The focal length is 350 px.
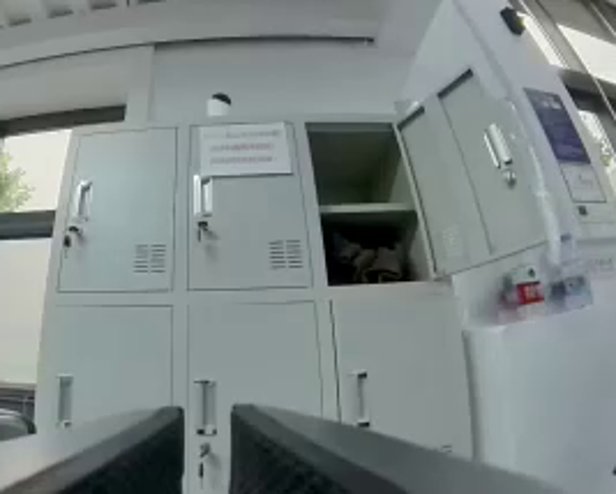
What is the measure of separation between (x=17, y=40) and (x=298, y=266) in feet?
6.044

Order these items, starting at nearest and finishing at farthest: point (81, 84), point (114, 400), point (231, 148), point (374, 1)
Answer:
point (114, 400)
point (231, 148)
point (81, 84)
point (374, 1)

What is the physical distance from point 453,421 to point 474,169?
1.712ft

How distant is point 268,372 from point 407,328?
0.997 ft

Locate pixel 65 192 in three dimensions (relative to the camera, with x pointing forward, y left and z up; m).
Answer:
(0.686, 0.566, 0.133)

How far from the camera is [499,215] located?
2.292ft

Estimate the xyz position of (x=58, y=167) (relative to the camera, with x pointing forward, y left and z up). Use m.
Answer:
(1.467, 1.265, 0.427)

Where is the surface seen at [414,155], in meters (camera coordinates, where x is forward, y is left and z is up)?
(0.892, -0.272, 0.226)

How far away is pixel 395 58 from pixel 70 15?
1.699 m

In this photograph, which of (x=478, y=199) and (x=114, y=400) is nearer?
(x=114, y=400)

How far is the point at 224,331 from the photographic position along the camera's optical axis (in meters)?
0.670

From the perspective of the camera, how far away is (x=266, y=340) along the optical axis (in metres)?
0.682

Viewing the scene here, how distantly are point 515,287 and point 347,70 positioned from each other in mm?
1247

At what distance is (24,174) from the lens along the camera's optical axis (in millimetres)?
1414

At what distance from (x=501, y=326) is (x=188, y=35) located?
1699 millimetres

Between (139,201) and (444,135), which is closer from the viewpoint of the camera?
(139,201)

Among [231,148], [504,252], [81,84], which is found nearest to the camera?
[504,252]

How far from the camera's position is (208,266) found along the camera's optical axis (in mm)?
706

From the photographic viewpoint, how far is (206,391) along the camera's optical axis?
623mm

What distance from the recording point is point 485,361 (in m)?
0.763

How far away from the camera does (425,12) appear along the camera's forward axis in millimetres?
1492

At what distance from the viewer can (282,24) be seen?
1.536m

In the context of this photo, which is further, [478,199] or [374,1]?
[374,1]
